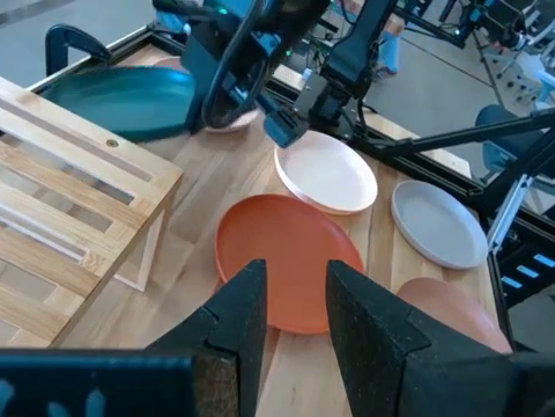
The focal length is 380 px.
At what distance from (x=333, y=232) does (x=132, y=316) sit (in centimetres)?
28.1

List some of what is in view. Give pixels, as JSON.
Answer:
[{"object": "dark teal plate", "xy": [132, 99]}]

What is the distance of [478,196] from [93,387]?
830 millimetres

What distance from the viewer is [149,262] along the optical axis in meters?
0.35

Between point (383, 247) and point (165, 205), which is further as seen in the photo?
point (383, 247)

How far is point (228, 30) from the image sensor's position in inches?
13.38

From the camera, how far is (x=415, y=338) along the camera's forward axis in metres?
0.06

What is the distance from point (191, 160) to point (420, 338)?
0.52 metres

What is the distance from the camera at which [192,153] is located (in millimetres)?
559

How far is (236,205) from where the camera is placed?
1.576 ft

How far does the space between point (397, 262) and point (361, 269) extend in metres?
0.11

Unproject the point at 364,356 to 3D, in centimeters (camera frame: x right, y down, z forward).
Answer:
(1.8, 3.0, 7.6)

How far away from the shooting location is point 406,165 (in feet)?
2.45

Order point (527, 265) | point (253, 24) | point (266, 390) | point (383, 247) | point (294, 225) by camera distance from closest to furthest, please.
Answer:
1. point (253, 24)
2. point (266, 390)
3. point (294, 225)
4. point (383, 247)
5. point (527, 265)

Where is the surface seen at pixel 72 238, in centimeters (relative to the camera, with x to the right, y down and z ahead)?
(-12.2, 1.8, 21.9)

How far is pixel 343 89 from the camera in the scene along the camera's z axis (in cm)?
67.7

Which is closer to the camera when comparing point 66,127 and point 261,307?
point 261,307

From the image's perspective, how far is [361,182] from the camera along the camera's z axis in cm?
65.9
